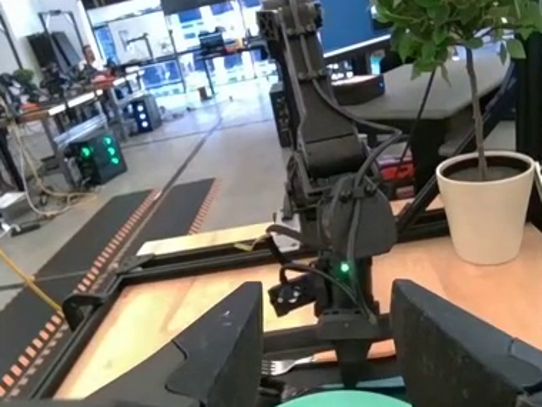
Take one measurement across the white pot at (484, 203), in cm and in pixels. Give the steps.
Physical size ≈ 11.1 cm
Opposite edges: (444, 208), (527, 208)
Size in pixels = 527 − 444 = 83 px
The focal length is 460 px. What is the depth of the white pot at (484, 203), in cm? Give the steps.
Distance from the camera = focal length × physical size ÷ size in pixels = 460 × 11.1 ÷ 83 = 61.5 cm
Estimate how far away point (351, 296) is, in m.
0.440
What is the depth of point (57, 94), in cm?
443.3
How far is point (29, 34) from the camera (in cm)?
481.3
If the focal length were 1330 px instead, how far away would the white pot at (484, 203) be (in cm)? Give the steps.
Distance from the camera = focal length × physical size ÷ size in pixels = 1330 × 11.1 ÷ 83 = 177.9 cm
